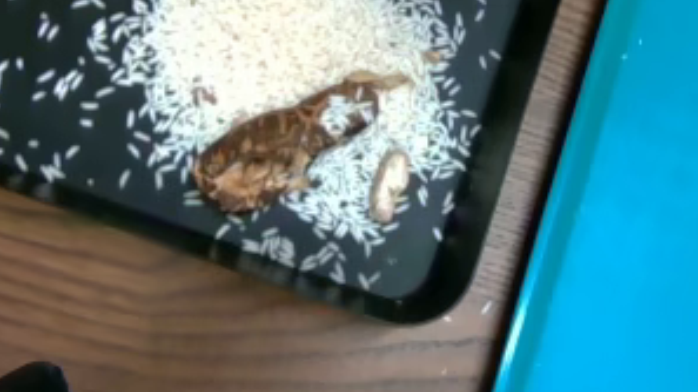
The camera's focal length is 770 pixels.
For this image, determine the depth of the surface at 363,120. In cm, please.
Roughly 28.8 cm.
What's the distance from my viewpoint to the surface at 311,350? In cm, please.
Roughly 29.9 cm.
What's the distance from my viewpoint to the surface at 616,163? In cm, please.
Roughly 31.1 cm.
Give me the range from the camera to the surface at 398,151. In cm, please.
Roughly 30.7 cm.
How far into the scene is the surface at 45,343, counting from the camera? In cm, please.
Roughly 29.7 cm.
